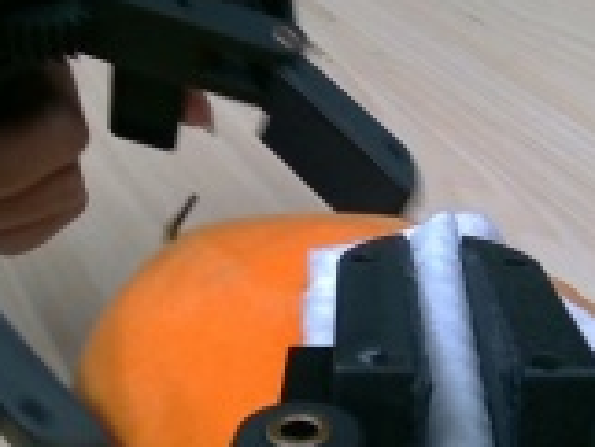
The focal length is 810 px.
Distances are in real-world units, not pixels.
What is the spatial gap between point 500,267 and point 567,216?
225 millimetres

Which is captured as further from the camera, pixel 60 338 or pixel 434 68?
pixel 434 68

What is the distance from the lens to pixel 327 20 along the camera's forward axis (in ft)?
1.473

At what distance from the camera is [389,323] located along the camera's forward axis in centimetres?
8.2

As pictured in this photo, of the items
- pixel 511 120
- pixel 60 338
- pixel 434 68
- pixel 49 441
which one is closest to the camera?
pixel 49 441

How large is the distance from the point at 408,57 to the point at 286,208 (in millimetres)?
123

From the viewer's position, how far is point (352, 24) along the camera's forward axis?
443 millimetres

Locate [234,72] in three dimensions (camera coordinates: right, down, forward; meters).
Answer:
(-0.014, -0.034, 0.185)

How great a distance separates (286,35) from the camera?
18.3 centimetres

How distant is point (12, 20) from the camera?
173 mm

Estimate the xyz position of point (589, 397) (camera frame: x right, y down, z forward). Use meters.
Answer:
(0.027, 0.016, 0.073)

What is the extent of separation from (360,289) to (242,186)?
264 millimetres

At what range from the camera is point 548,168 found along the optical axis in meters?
0.327

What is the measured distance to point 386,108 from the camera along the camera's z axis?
0.376 meters

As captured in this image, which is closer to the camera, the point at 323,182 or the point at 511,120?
the point at 323,182

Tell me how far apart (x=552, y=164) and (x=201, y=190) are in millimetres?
149

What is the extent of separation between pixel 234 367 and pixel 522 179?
0.763ft

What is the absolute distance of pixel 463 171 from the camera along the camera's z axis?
33.4cm

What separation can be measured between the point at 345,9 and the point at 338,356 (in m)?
0.403

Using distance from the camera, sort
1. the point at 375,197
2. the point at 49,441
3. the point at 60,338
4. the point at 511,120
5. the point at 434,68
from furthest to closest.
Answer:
1. the point at 434,68
2. the point at 511,120
3. the point at 60,338
4. the point at 375,197
5. the point at 49,441

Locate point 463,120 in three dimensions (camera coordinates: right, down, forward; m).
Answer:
(0.076, -0.047, 0.360)

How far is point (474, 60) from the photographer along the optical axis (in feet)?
1.298
